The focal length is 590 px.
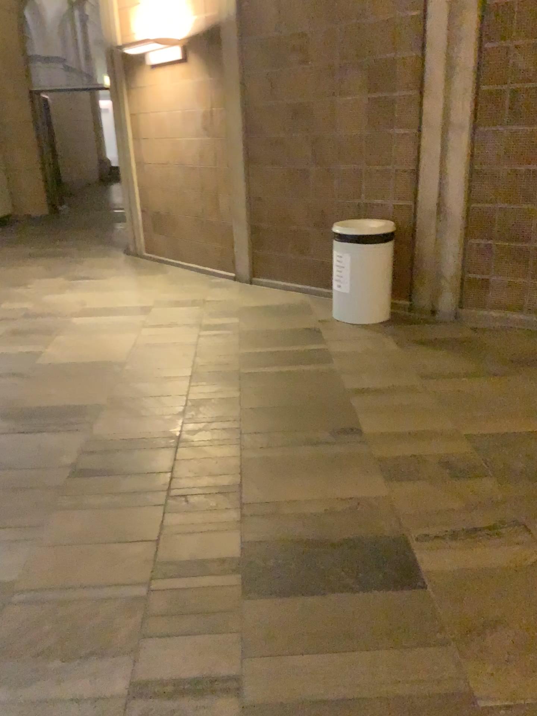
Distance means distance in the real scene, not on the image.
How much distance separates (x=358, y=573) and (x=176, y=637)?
24.5 inches

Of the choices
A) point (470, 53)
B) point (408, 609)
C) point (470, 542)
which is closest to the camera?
point (408, 609)

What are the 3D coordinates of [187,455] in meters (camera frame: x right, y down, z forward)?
(-0.37, 0.49, 2.73)

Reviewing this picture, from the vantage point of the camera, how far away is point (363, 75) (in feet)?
14.5

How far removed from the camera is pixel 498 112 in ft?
12.9

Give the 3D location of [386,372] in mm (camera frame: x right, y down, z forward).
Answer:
(716, 132, 3584)

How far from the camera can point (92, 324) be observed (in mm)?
4613

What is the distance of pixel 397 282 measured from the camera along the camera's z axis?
4762mm

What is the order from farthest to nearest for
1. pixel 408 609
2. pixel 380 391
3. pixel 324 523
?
pixel 380 391 → pixel 324 523 → pixel 408 609

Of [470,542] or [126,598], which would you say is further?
[470,542]

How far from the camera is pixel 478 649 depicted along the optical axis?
1.68m

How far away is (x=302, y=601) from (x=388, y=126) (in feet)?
11.9

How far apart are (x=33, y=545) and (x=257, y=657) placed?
3.18 ft

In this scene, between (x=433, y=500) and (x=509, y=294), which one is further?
(x=509, y=294)

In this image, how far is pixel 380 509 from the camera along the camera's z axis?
2312mm

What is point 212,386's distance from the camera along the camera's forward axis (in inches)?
136

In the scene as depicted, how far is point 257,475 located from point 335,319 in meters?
2.20

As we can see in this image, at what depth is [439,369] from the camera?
11.8ft

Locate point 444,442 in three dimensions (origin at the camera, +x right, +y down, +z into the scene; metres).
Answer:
(0.83, 0.43, 2.78)

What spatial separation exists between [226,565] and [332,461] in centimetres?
79

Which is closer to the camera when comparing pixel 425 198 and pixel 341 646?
pixel 341 646

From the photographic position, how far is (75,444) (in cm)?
287

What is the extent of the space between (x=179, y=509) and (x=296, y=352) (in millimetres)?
1784
